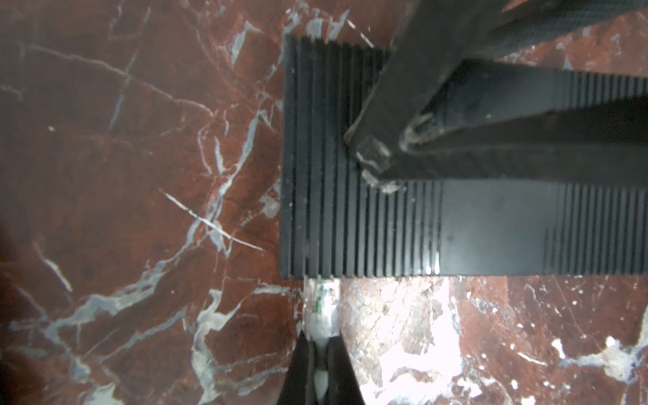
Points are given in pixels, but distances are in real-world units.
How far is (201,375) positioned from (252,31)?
0.13 m

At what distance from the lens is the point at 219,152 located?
3.61 inches

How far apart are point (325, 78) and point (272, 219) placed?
0.05 meters

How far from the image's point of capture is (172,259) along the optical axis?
9.0 cm

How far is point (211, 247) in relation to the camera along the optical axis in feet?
0.30

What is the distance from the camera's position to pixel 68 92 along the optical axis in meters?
0.08

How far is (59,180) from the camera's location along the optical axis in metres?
0.09

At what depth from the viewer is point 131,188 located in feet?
0.29

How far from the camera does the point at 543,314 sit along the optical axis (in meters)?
0.11

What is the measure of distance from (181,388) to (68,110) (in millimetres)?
105

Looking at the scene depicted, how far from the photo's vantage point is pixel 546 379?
11.3cm

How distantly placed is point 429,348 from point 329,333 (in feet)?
0.18

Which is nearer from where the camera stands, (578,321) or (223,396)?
(223,396)

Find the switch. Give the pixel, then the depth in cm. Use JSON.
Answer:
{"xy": [350, 221], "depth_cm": 7.2}

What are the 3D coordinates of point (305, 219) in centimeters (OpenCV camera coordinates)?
(-0.5, 0.5, 7.0)

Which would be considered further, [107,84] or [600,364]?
[600,364]

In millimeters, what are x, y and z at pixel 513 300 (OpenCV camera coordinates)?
(88, 42, 110)

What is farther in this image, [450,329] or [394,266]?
[450,329]
